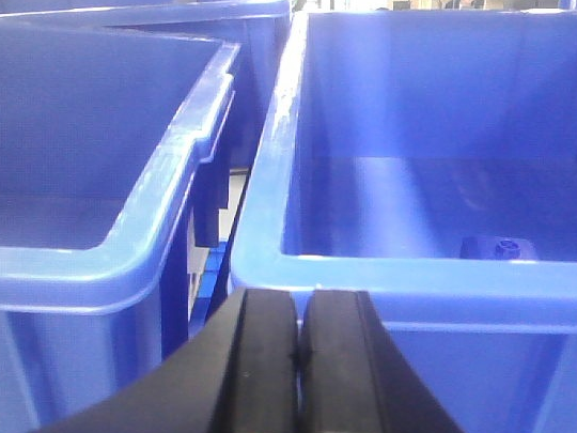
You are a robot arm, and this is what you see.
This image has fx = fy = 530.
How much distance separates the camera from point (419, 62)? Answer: 0.575 m
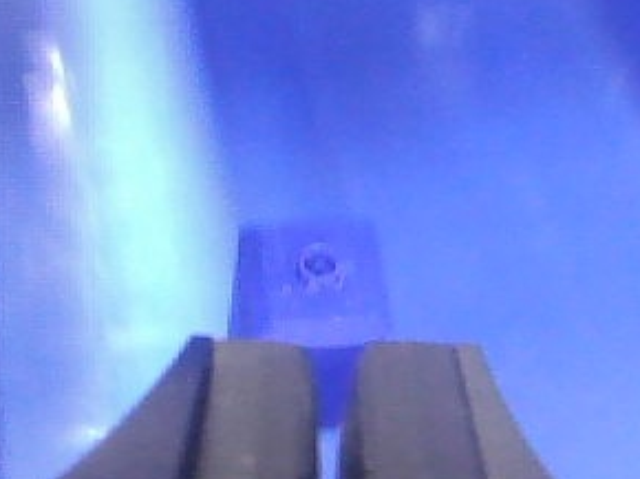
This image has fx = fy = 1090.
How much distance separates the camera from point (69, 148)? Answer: 0.454 m
